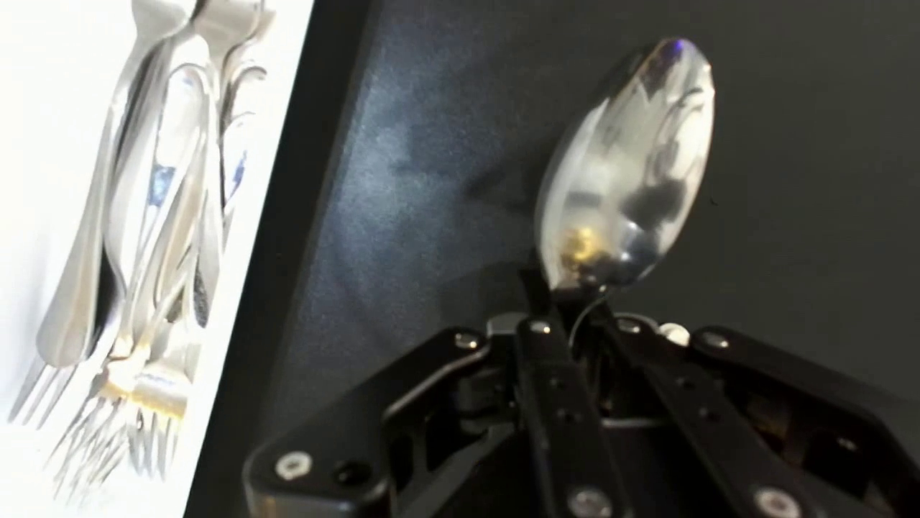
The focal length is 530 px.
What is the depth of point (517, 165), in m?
0.22
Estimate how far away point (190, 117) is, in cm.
21.0
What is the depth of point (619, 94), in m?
0.15
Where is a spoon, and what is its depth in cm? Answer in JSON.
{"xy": [627, 164], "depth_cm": 14.8}
